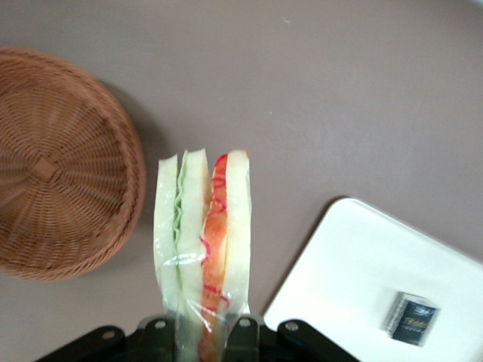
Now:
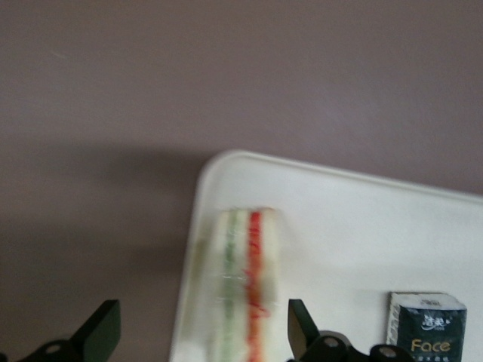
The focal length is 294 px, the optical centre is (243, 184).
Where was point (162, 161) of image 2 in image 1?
[307, 190]
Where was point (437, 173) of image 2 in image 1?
[446, 237]
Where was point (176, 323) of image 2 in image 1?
[281, 281]
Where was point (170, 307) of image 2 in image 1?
[280, 271]
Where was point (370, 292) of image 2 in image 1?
[392, 289]
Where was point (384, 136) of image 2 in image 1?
[427, 210]
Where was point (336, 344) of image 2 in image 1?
on the gripper
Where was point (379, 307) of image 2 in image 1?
[393, 298]
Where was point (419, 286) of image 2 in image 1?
[417, 292]
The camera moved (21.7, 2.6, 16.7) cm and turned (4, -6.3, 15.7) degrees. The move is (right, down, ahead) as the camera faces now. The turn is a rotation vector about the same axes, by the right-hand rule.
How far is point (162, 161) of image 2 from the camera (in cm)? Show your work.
In image 1: (307, 190)
Lens distortion: small
Without the rotation = (307, 190) rotated by (-4, 6.3, -15.7) degrees = (344, 188)
Disparity in x = 344 - 162 = 182 px
Pixels from centre = 344 - 243 = 101 px
Depth = (focal length × move right - pixels from centre × move ahead) / disparity = (294 × 21.7 - 101 × 16.7) / 182 = (6379.8 - 1686.7) / 182 = 4693.1 / 182 = 25.8 cm
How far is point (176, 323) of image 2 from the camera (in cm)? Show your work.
In image 1: (281, 281)
Lens distortion: small
Without the rotation = (281, 281) rotated by (-4, 6.3, -15.7) degrees = (345, 288)
Disparity in x = 345 - 176 = 169 px
Pixels from centre = 345 - 243 = 102 px
Depth = (focal length × move right - pixels from centre × move ahead) / disparity = (294 × 21.7 - 102 × 16.7) / 169 = (6379.8 - 1703.4) / 169 = 4676.4 / 169 = 27.7 cm
